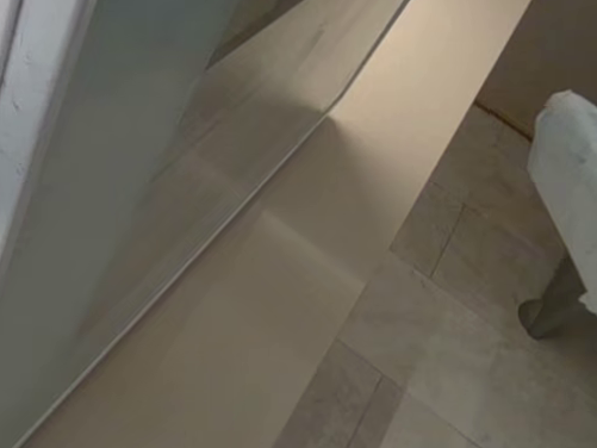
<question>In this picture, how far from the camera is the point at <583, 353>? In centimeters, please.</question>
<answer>194.3 cm</answer>
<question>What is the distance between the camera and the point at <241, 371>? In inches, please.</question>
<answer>15.1 in</answer>
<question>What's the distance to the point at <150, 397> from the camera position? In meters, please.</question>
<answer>0.351 m</answer>
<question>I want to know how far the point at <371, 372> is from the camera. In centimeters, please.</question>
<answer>161.5 cm</answer>
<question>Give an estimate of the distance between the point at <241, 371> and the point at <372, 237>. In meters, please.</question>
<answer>0.139 m</answer>
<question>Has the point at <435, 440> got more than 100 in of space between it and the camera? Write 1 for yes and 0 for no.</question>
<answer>0</answer>
